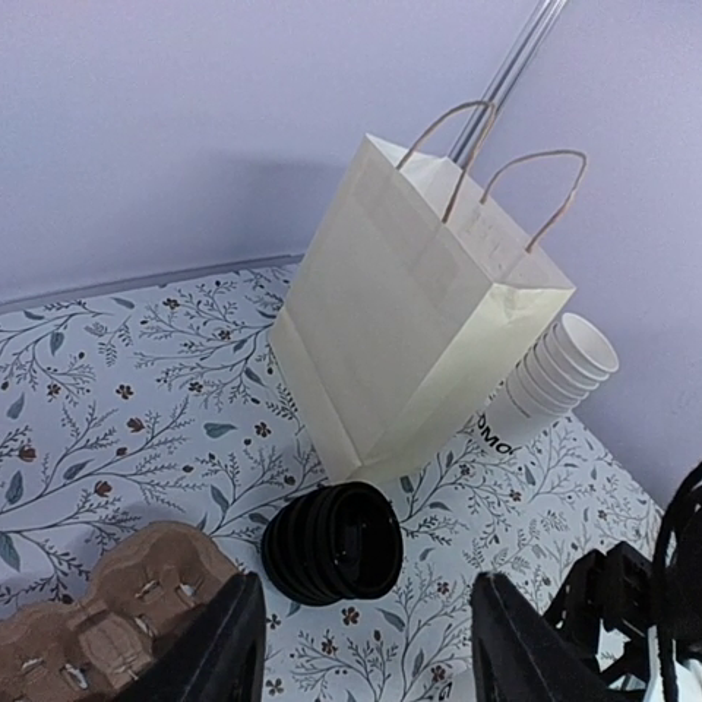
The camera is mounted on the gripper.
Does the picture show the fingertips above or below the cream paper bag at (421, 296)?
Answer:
Below.
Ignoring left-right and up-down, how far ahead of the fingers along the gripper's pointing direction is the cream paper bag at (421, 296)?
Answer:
28 centimeters.
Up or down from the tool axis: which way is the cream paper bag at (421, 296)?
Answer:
Down.
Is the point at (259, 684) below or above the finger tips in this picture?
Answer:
Below.
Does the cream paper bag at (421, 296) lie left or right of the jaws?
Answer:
Right.
